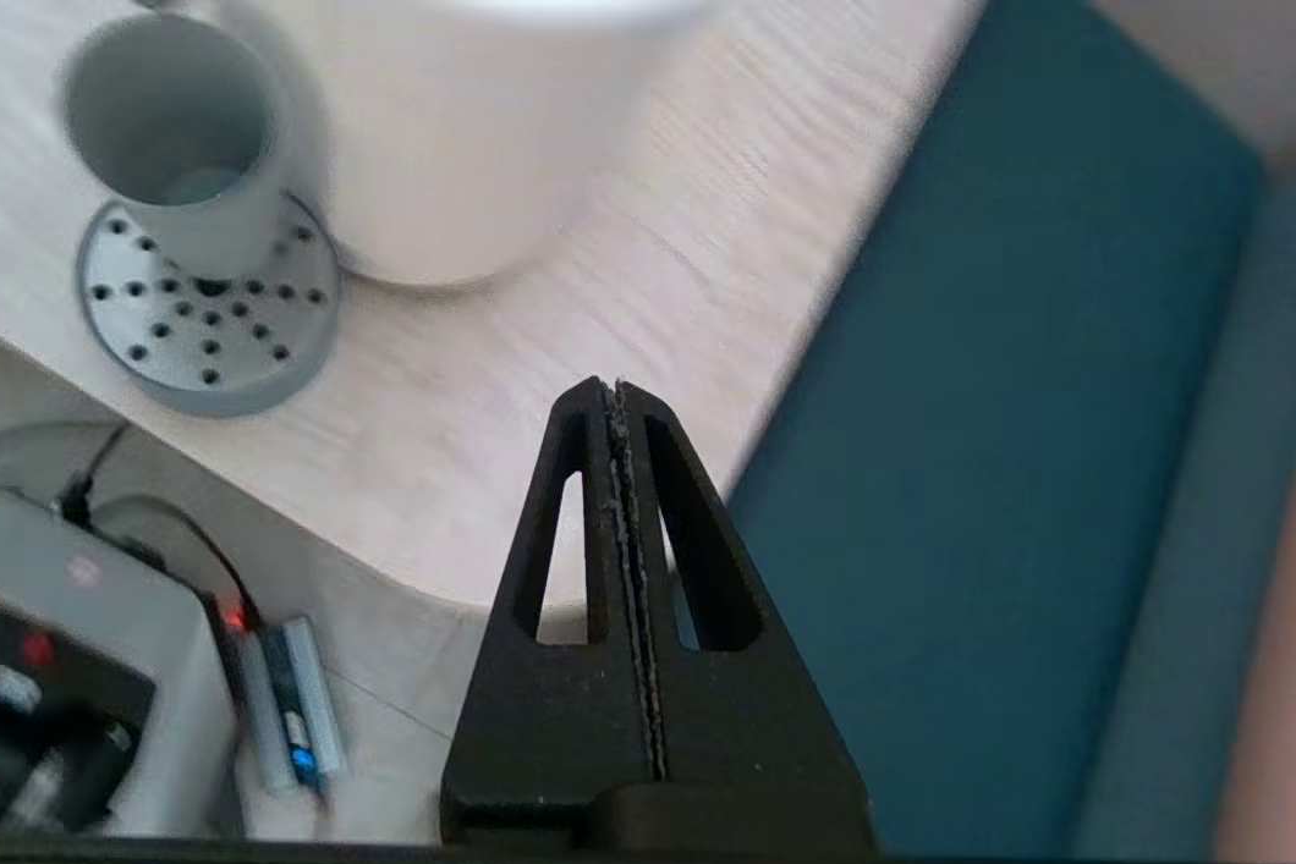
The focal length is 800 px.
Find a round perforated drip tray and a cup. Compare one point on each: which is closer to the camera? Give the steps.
Round perforated drip tray: at (220, 344), depth ≈ 38.8 cm
Cup: at (176, 126), depth ≈ 34.3 cm
Comparison: 34.3 < 38.8
Closer to the camera: cup
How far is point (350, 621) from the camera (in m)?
1.153
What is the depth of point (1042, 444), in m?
0.926
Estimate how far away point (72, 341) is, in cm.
41.7
